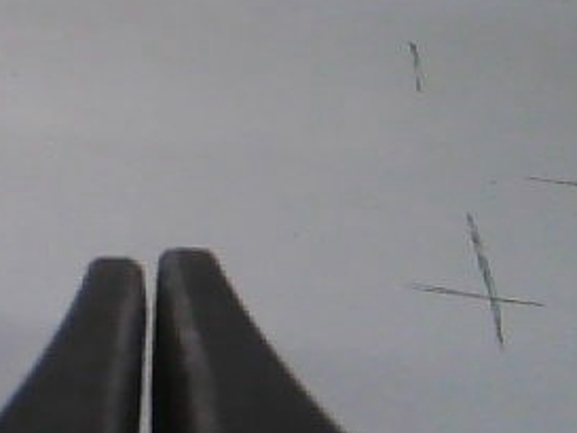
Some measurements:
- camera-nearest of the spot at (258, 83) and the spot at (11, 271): The spot at (11, 271)
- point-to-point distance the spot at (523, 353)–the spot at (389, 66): 3.3 feet
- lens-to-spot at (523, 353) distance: 5.4 feet
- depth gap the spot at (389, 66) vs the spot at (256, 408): 7.8 feet
